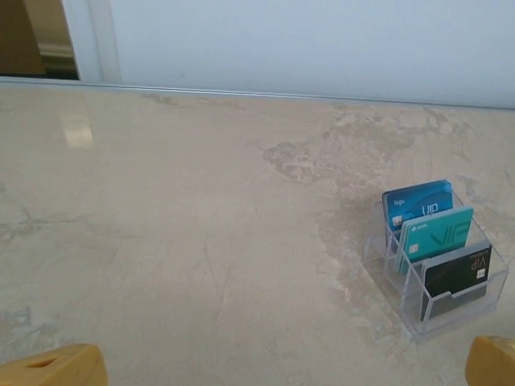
Horizontal centring check: should the teal credit card located at column 429, row 236 move left or right, with the camera held still? left
From the gripper, is the blue card located at column 406, row 203 toward the right or left edge of the image? right
i'm wondering: would 30 cm forward leave the fingertips short of the blue card located at column 406, row 203? no
